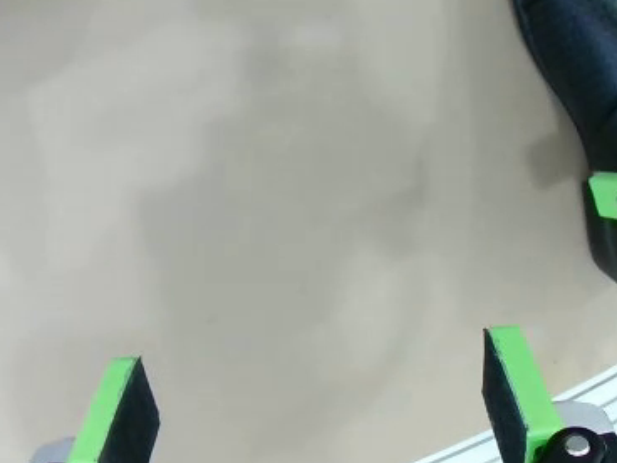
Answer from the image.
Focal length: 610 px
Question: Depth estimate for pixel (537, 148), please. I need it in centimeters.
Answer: 34.7 centimeters

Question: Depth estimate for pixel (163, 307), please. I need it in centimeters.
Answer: 35.2 centimeters

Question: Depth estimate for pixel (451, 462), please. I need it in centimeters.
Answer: 56.4 centimeters

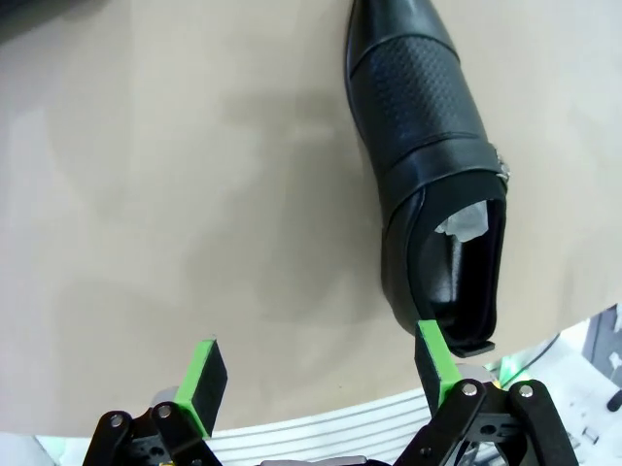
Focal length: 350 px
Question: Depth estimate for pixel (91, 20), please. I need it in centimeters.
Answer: 18.8 centimeters

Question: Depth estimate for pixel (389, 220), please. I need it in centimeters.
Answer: 20.7 centimeters

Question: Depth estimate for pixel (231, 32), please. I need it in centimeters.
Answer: 21.3 centimeters

